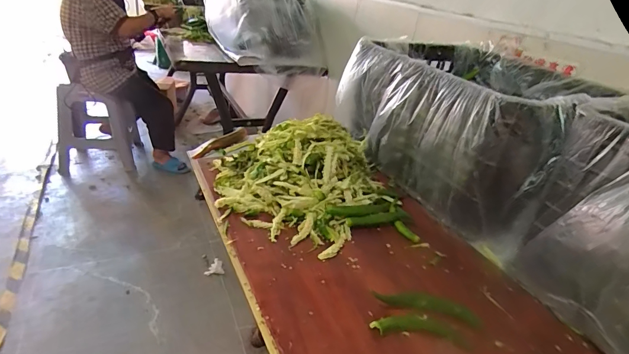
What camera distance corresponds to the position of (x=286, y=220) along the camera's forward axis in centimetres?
64.2

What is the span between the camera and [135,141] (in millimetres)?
2474

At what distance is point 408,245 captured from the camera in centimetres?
62.4

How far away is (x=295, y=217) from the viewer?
64.4cm

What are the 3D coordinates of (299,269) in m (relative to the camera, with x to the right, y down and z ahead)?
(-0.023, 0.139, 0.553)

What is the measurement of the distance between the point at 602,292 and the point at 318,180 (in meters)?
0.445

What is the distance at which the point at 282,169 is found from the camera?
70.0 centimetres

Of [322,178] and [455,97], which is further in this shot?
[322,178]

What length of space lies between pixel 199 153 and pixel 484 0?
3.169 ft

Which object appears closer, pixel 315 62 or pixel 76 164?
pixel 315 62

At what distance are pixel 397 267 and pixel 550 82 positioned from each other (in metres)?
0.556

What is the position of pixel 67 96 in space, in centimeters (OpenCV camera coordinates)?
(-123.2, -40.3, 182.4)

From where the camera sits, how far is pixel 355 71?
32.28 inches

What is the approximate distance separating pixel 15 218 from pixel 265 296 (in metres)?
1.711

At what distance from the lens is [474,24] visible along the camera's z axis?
1043 mm

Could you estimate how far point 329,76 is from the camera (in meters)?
1.764

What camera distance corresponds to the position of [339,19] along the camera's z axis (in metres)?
1.596

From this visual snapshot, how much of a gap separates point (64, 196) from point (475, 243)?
1855mm

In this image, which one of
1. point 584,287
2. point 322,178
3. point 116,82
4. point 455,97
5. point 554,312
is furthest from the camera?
point 116,82

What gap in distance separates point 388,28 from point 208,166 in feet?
3.685

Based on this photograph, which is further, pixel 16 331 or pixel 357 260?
pixel 16 331

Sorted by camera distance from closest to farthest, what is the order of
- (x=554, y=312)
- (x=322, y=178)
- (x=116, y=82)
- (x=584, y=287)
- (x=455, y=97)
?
(x=584, y=287) → (x=554, y=312) → (x=455, y=97) → (x=322, y=178) → (x=116, y=82)

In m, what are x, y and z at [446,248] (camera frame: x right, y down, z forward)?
(0.231, 0.124, 0.638)
